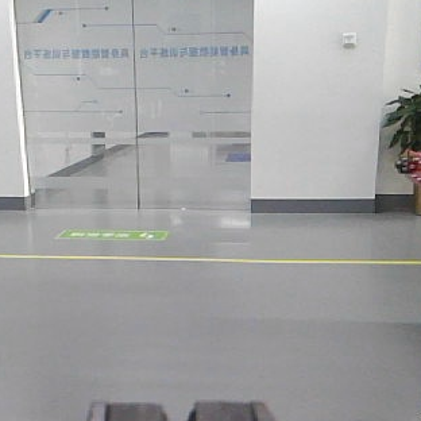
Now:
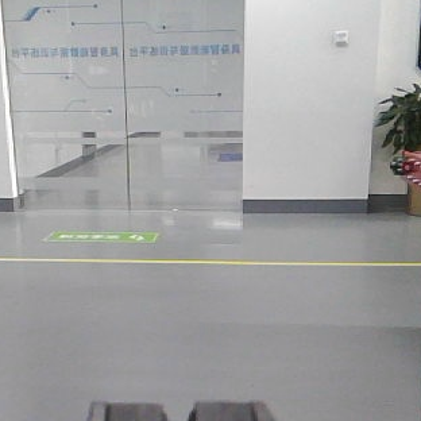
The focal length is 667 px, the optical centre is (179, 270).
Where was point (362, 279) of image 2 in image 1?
[368, 277]
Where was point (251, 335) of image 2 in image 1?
[259, 329]
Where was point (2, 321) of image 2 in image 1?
[16, 315]
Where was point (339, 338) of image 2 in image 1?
[345, 332]
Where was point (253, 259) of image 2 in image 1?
[260, 257]
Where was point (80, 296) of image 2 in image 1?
[92, 291]
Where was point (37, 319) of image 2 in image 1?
[50, 313]
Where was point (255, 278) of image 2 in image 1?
[263, 275]
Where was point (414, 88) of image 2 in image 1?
out of view
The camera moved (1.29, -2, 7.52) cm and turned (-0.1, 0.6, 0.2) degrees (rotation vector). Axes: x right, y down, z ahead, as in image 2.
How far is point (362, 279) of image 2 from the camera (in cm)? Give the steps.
Match in image 1: (368, 277)
Lens distortion: small
With the camera's turn undone = (368, 277) rotated by (0.1, -0.6, -0.2) degrees = (360, 275)
Disparity in y = 275 - 279 = -4 px, too small to triangulate
Depth ≈ 340.3 cm
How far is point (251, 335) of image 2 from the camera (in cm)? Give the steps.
Match in image 1: (259, 329)
Lens distortion: small
With the camera's turn undone = (259, 329) rotated by (0.1, -0.6, -0.2) degrees = (252, 327)
Disparity in y = 327 - 335 = -8 px, too small to triangulate
Depth ≈ 270.9 cm
